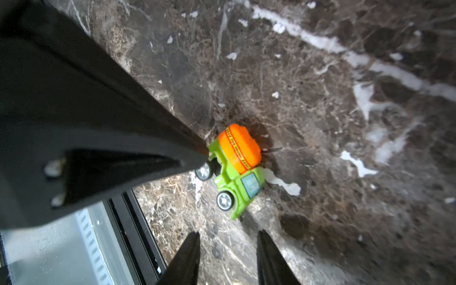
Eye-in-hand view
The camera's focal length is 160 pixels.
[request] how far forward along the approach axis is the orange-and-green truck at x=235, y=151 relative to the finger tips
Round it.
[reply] Approximately 2 centimetres.
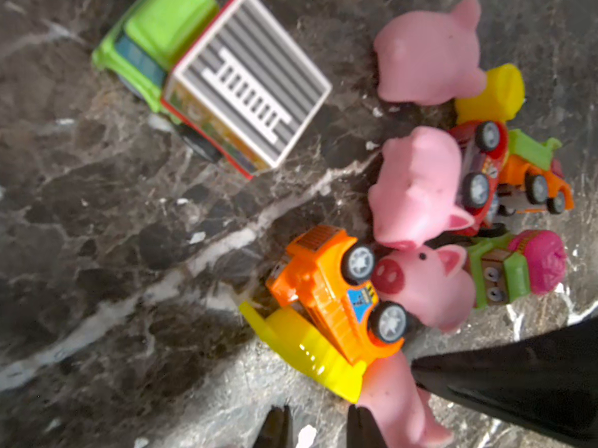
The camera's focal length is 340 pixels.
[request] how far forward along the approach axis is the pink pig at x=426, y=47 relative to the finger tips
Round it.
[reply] Approximately 7 centimetres.
